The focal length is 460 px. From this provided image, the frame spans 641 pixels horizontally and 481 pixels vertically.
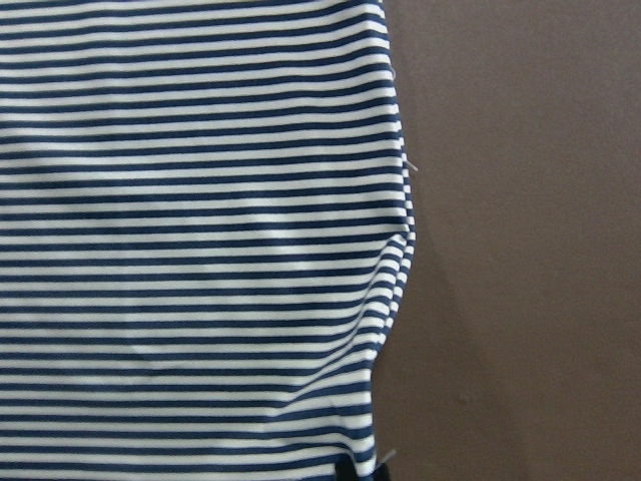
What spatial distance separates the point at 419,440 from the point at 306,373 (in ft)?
0.162

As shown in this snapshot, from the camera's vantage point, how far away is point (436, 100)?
181 millimetres

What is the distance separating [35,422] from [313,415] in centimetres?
11.4

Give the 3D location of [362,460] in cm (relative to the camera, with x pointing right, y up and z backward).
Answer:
(1.4, -7.4, -15.6)

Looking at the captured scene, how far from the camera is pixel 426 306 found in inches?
6.99

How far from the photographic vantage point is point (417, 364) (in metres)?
0.177

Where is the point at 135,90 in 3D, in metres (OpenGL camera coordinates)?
(-0.078, 0.062, -0.193)

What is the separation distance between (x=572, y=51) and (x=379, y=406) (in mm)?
155

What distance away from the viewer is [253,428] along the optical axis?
17.4 centimetres

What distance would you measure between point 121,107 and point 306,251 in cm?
9.8

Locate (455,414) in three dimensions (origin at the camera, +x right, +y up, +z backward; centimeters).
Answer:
(5.0, -6.6, -17.5)

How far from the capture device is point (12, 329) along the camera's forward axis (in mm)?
191

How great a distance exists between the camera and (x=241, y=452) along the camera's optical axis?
173 millimetres

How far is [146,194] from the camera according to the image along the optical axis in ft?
0.625

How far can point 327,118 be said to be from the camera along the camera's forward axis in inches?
7.27

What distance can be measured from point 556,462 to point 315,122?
0.520 feet

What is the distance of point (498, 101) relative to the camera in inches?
7.05

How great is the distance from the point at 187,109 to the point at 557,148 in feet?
0.483
